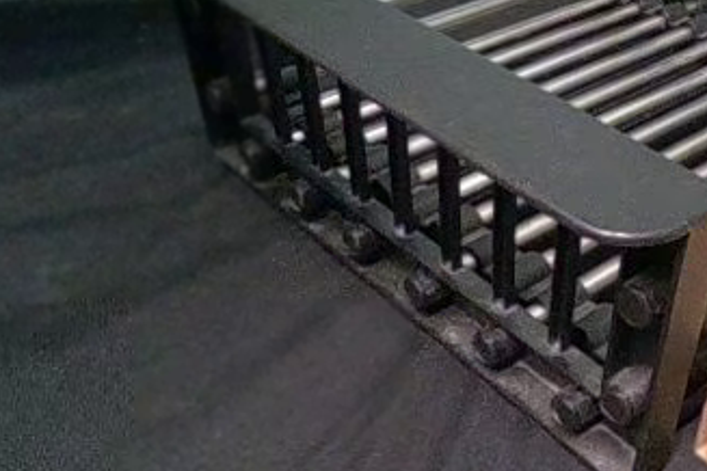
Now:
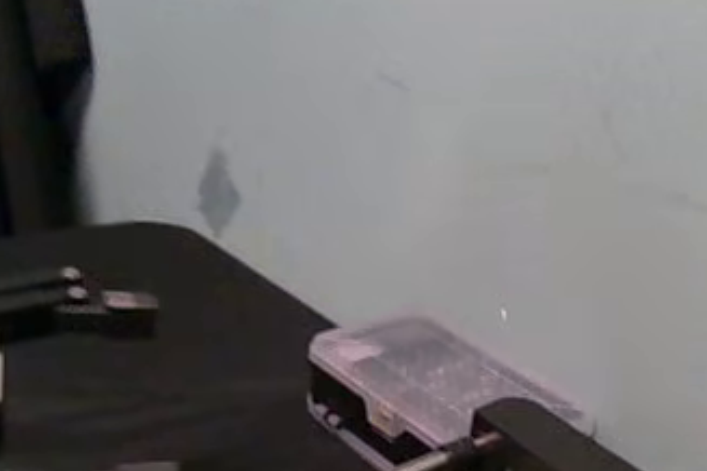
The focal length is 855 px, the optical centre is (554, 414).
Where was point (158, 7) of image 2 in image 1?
out of view
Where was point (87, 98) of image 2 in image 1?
out of view
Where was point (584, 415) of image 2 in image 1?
out of view
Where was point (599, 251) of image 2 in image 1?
out of view
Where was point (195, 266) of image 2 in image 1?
out of view
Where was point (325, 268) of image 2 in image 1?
out of view
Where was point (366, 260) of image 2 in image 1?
out of view
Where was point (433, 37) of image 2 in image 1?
out of view
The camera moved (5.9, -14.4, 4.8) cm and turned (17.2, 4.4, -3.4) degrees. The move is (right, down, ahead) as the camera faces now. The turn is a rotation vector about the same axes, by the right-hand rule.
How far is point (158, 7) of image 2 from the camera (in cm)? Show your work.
In image 1: out of view, so can't triangulate
Depth by eye ≈ 71.8 cm
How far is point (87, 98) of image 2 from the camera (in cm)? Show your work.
In image 1: out of view, so can't triangulate
Depth by eye ≈ 87.8 cm
